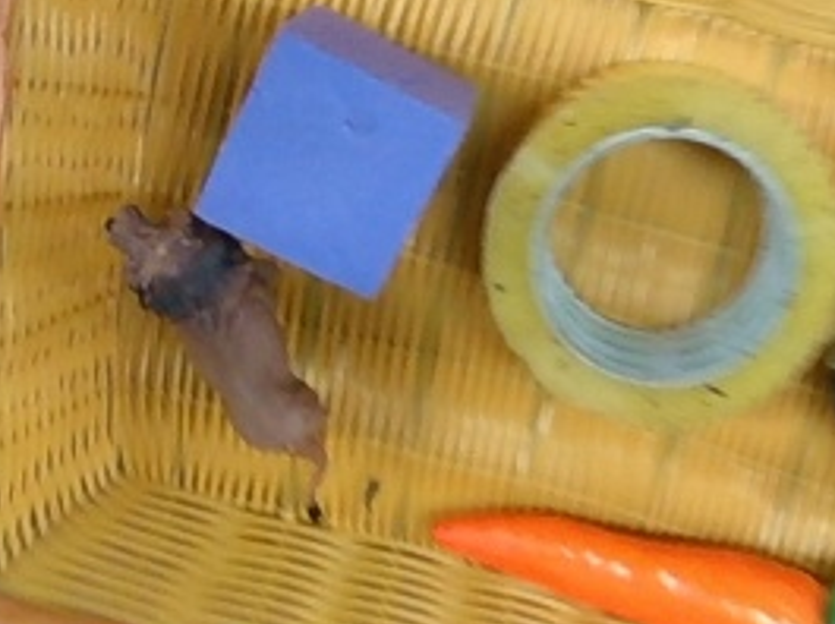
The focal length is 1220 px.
<question>Does hugging the left side of the frame give less or more clearance from the tape at pixel (x=713, y=367) than hugging the right side?</question>
<answer>More.</answer>
<question>In normalised coordinates running from -1 at the left edge to +1 at the right edge, is the tape at pixel (x=713, y=367)'s horizontal coordinate negative or positive?</question>
<answer>Positive.</answer>
